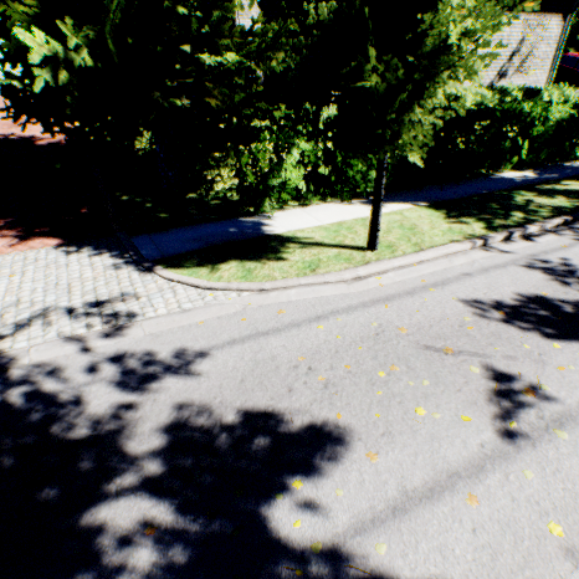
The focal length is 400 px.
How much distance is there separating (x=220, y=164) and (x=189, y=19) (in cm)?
443

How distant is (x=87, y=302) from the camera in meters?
5.87

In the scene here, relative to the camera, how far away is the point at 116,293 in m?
6.08

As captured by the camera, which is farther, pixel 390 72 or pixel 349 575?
pixel 390 72

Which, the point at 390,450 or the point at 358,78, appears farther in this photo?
the point at 358,78

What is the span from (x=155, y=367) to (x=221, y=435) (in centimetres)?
136

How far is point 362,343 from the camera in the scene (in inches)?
200

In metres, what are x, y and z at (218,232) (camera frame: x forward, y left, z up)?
(8.02, 1.43, 1.12)

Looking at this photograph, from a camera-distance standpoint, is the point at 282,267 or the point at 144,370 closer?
the point at 144,370

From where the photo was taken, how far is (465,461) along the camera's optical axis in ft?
11.8

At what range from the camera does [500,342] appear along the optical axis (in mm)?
5134

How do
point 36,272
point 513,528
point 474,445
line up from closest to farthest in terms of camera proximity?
1. point 513,528
2. point 474,445
3. point 36,272

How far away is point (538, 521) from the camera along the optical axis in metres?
3.12

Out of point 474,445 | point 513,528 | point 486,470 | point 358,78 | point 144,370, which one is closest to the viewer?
point 513,528

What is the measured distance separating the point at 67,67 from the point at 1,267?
356 centimetres

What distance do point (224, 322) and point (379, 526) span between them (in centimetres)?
323

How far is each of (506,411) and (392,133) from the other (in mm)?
3867

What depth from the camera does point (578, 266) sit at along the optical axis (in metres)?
6.97

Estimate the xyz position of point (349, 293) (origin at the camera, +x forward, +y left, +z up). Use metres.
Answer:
(6.19, -0.94, -0.08)

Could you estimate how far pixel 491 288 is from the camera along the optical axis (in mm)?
6323

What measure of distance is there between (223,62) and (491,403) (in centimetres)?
916

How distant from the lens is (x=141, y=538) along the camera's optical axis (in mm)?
2988

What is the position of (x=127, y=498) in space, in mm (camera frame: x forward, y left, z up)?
(3267, 1369, -1769)
